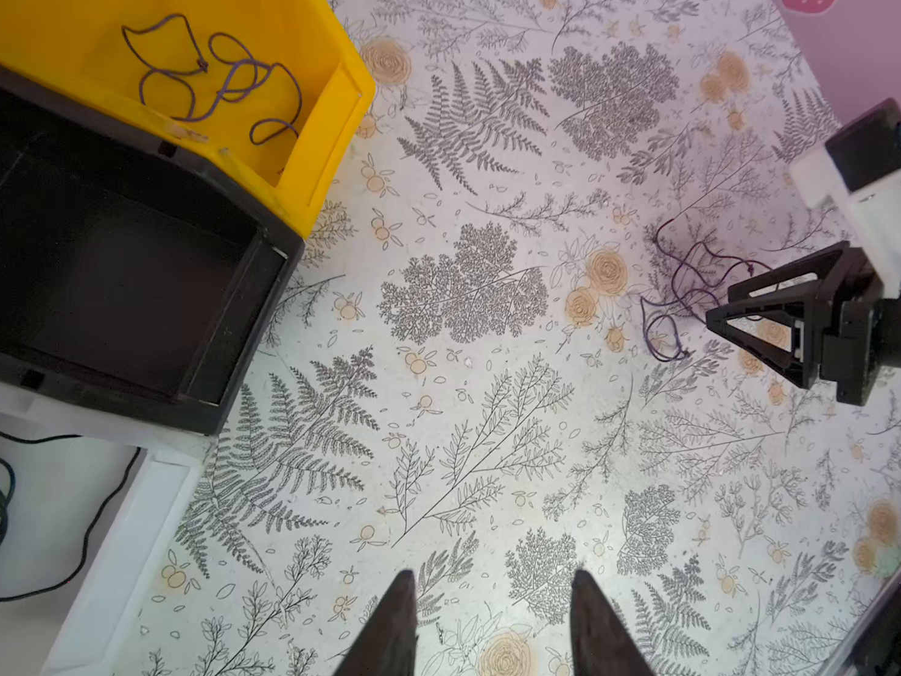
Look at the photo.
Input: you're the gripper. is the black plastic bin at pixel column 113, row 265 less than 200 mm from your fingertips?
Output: No
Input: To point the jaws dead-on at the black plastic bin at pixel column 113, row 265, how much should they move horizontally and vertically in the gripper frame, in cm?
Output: Left 23.0 cm and up 2.4 cm
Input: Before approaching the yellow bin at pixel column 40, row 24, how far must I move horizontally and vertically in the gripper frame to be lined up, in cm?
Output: Left 25.0 cm and up 14.2 cm
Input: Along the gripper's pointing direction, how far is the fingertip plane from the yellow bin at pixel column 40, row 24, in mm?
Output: About 224 mm
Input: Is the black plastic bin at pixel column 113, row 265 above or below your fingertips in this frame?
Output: Above
